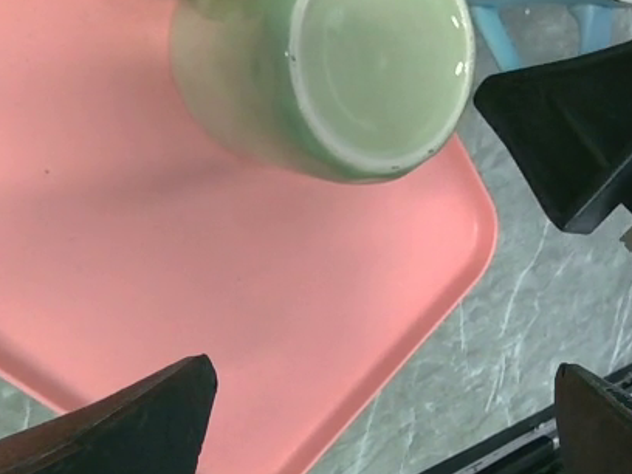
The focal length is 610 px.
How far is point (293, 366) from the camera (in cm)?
31.2
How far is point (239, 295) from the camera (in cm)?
28.3
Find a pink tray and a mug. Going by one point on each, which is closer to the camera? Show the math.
Pink tray: at (95, 248), depth: about 24.0 cm
Mug: at (322, 47), depth: about 17.8 cm
Compare the depths: 17.8 < 24.0
Answer: mug
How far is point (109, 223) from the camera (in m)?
0.240
